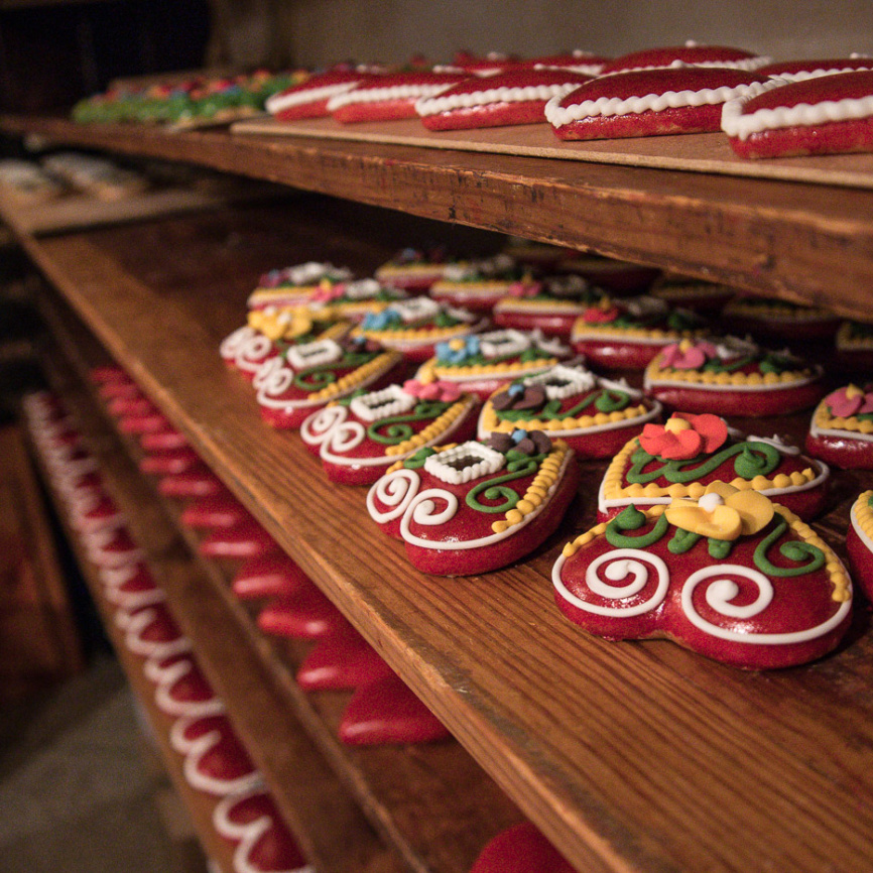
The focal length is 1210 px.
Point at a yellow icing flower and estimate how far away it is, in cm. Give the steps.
Position in the image: (721, 513)
Edges: (665, 514), (772, 511)
Size in the image = sqrt((772 - 665)^2 + (514 - 511)^2) = 107 px
True size ≈ 3.0 cm
Depth = focal length * true size / size in the image = 1210 * 3.0 / 107 = 33.9 cm
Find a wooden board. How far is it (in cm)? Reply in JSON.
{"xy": [111, 209], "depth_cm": 104.3}
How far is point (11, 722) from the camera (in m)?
1.268
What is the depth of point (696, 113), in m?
0.332
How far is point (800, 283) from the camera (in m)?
0.242
